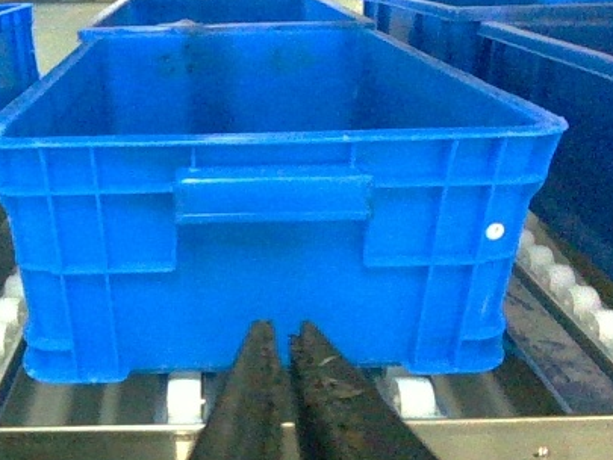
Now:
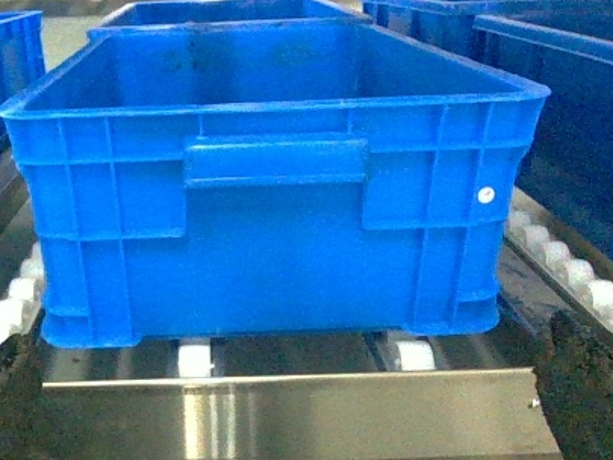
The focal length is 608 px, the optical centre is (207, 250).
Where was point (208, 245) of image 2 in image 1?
[199, 280]
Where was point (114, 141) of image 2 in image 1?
[99, 172]
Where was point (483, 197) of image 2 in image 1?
[492, 233]
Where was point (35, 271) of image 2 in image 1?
[20, 289]
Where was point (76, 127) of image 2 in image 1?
[59, 157]
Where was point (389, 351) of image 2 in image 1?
[388, 387]
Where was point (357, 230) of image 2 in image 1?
[359, 266]
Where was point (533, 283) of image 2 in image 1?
[539, 316]
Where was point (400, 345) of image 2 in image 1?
[399, 382]
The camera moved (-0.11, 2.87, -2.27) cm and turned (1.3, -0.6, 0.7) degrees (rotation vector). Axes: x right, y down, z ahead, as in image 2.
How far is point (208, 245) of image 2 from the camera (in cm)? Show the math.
Same point in image 1: (199, 280)
Lens distortion: small
Without the rotation = (199, 280) rotated by (-1.3, 0.6, -0.7) degrees = (206, 294)
Disparity in y = 294 - 245 = 49 px
Pixels from centre = 294 - 250 = 44 px
Depth = (focal length · move down - pixels from centre · move ahead) / disparity = (608 · 2.87 - 44 · (-2.27)) / 49 = (1744.96 - (-99.88)) / 49 = 1844.84 / 49 = 37.6 cm
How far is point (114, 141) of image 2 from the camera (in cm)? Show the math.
Same point in image 1: (99, 172)
Lens distortion: small
Without the rotation = (99, 172) rotated by (-1.3, 0.6, -0.7) degrees = (105, 187)
Disparity in y = 187 - 141 = 46 px
Pixels from centre = 187 - 250 = -63 px
Depth = (focal length · move down - pixels from centre · move ahead) / disparity = (608 · 2.87 - (-63) · (-2.27)) / 46 = (1744.96 - 143.01) / 46 = 1601.95 / 46 = 34.8 cm
